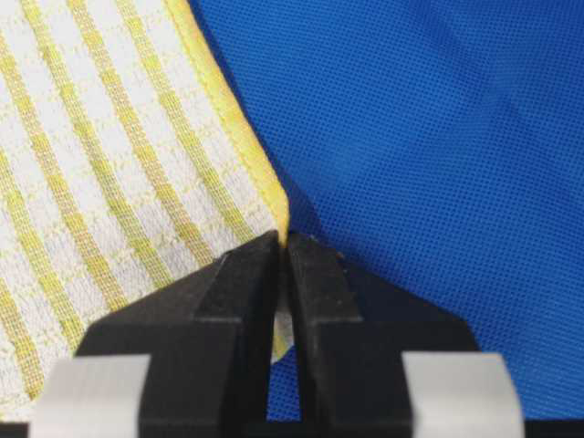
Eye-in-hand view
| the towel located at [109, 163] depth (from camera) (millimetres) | 170 |
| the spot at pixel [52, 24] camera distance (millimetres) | 175 |
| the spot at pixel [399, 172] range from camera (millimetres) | 165 |
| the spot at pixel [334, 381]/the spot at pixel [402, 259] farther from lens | spot at pixel [402, 259] |
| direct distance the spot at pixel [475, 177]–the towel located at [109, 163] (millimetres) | 104 |
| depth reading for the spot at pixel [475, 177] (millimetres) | 166 |
